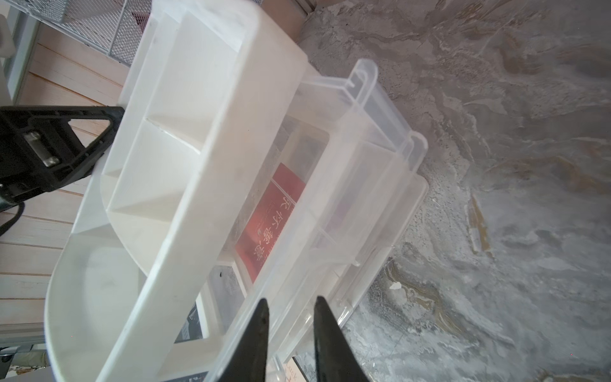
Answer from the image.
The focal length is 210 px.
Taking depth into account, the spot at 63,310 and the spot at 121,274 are 5 centimetres apart.
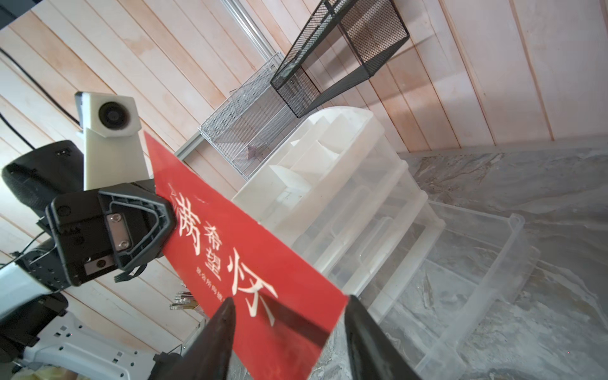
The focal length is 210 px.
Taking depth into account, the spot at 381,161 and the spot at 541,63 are 28 centimetres apart.
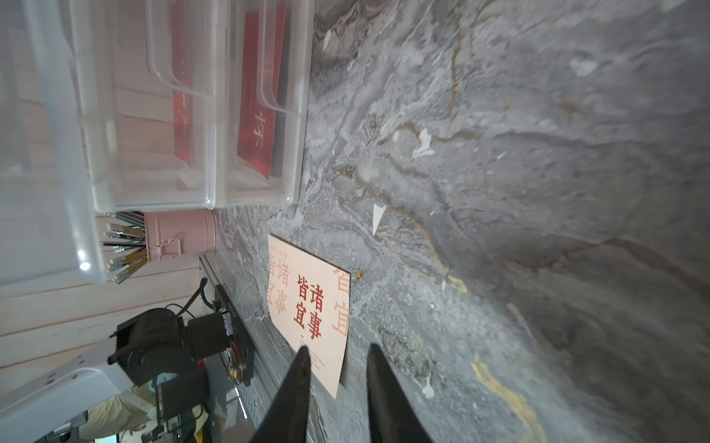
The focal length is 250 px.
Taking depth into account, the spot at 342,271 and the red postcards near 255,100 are 14 centimetres apart.
